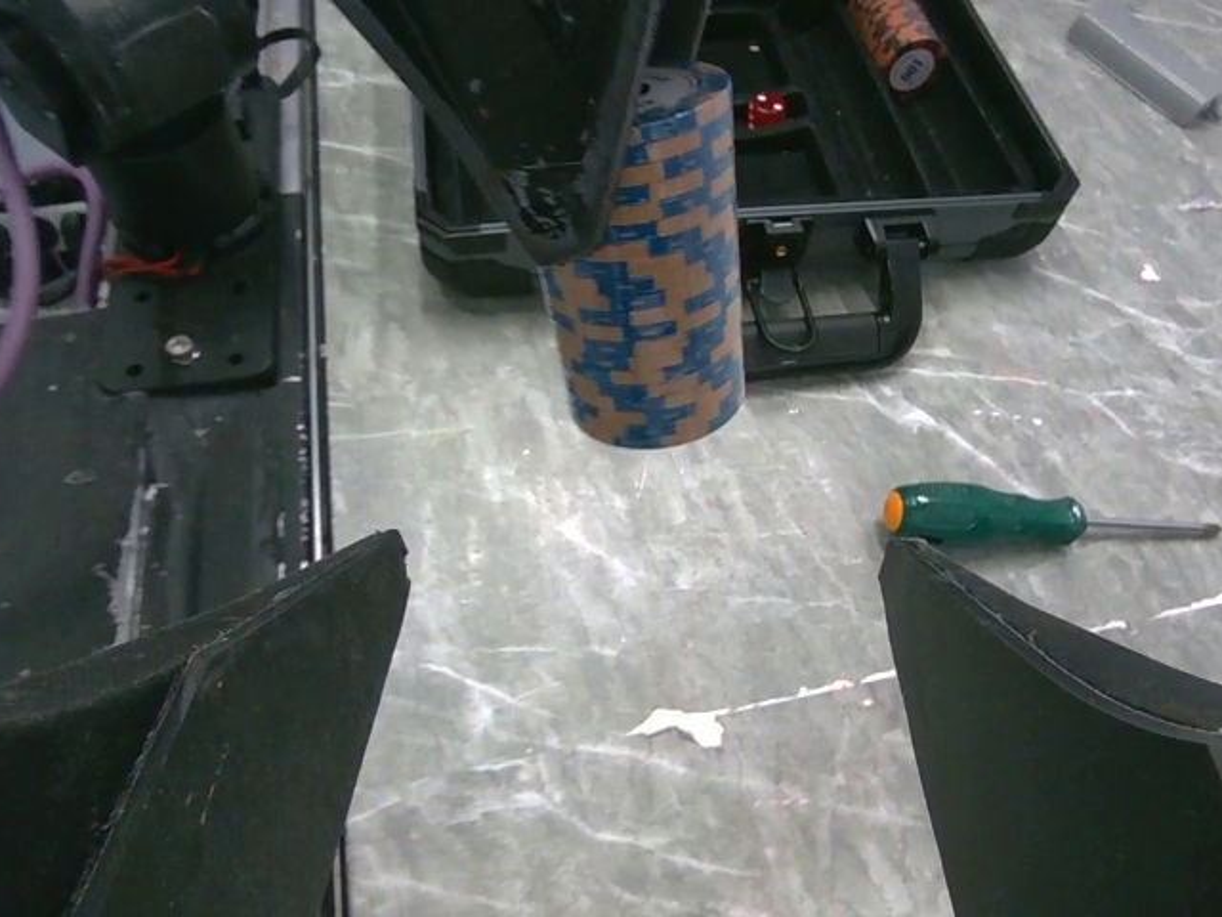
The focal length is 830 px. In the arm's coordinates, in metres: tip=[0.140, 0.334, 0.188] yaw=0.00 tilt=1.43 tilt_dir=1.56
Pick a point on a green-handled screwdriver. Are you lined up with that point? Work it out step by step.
Green-handled screwdriver: pixel (957, 514)
Where the gripper would land if lowered vertically: (606, 764)
Gap right in the picture ≈ 0.138 m
Gap up in the picture ≈ 0.096 m
Picture right, in the arm's axes = (cos(yaw), sin(yaw)) = (cos(0.00), sin(0.00)) = (1.000, 0.000)
Picture up, in the arm's axes = (-sin(yaw), cos(yaw)) = (0.000, 1.000)
Move = gap right * picture right + gap up * picture up = 0.138 * (1.000, 0.000) + 0.096 * (0.000, 1.000) = (0.138, 0.096) m
Goal = tip + move = (0.140, 0.334) + (0.138, 0.096) = (0.278, 0.430) m
Length of the move = sqrt(0.138^2 + 0.096^2) = 0.168 m
Lined up (within 0.02 m)? 0.168 >= 0.02, so no
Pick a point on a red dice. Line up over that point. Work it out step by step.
Red dice: pixel (766, 109)
Where the gripper would land if lowered vertically: (606, 764)
Gap right in the picture ≈ 0.070 m
Gap up in the picture ≈ 0.336 m
Picture right, in the arm's axes = (cos(yaw), sin(yaw)) = (cos(0.00), sin(0.00)) = (1.000, 0.000)
Picture up, in the arm's axes = (-sin(yaw), cos(yaw)) = (0.000, 1.000)
Move = gap right * picture right + gap up * picture up = 0.070 * (1.000, 0.000) + 0.336 * (0.000, 1.000) = (0.070, 0.336) m
Goal = tip + move = (0.140, 0.334) + (0.070, 0.336) = (0.210, 0.670) m
Length of the move = sqrt(0.070^2 + 0.336^2) = 0.343 m
Lined up to begin with (within 0.02 m)? 0.343 >= 0.02, so no
